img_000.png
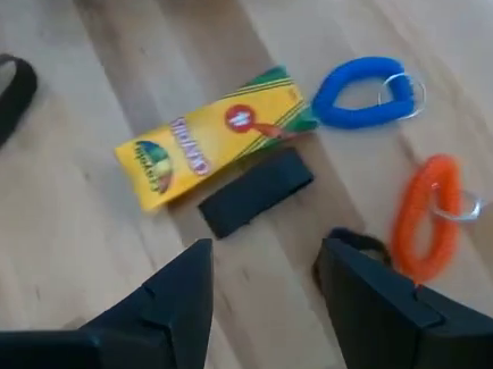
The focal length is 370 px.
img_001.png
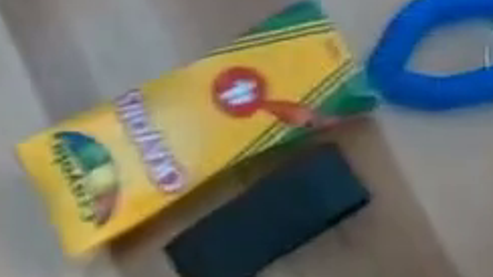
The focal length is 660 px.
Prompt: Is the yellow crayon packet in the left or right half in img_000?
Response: Left.

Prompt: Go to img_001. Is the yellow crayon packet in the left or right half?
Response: Left.

